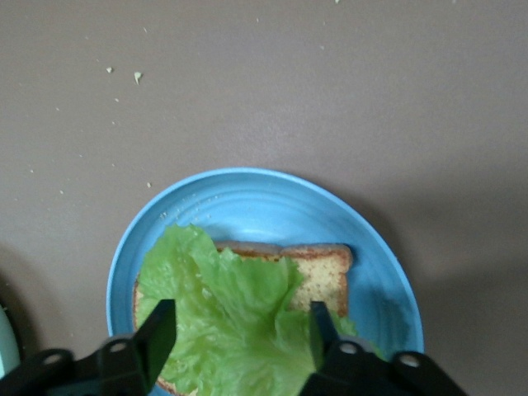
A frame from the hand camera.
Is the lettuce leaf at x=227, y=326 leftward or rightward of the gripper?
Answer: left
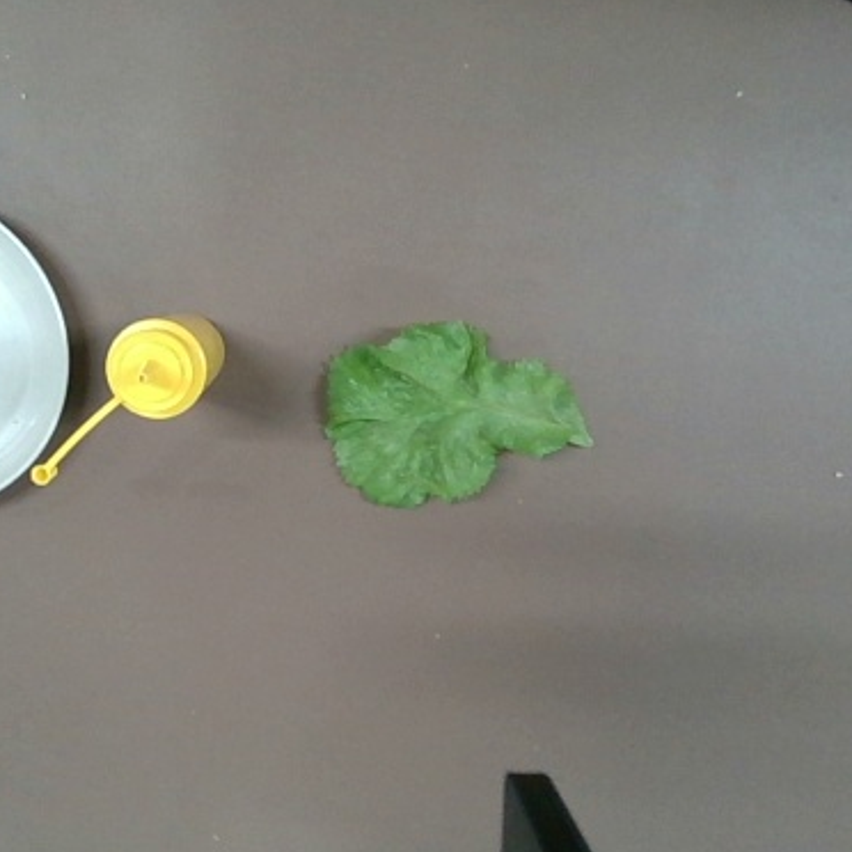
Is the lettuce leftward or rightward of the gripper?
Answer: right
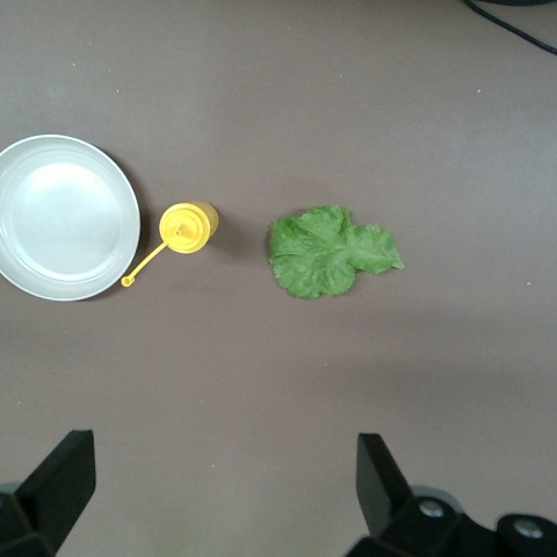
Is the green lettuce leaf at x=330, y=248 leftward or rightward of the gripper?
Answer: right
